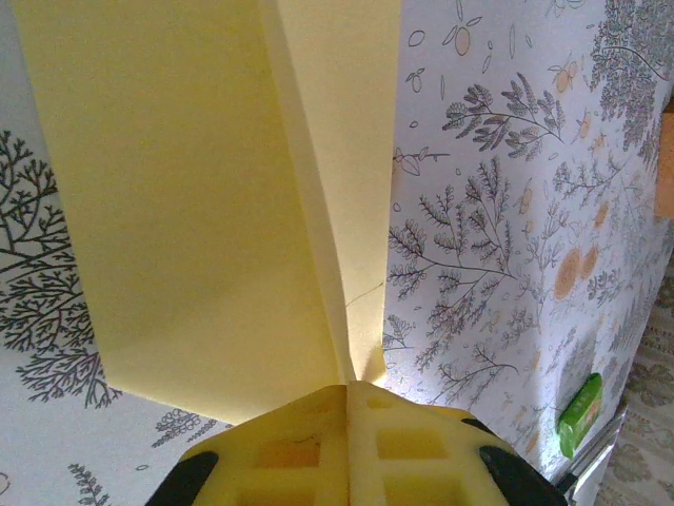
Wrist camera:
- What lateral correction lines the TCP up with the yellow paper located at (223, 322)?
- 1.3 in left.
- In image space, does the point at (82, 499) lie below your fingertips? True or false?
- True.
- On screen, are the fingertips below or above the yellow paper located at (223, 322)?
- Below.
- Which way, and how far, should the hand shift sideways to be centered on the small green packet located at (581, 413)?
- 9.0 in right.
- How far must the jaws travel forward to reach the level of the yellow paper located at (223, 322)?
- 0.9 in.
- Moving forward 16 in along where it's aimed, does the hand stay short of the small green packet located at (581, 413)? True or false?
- False.
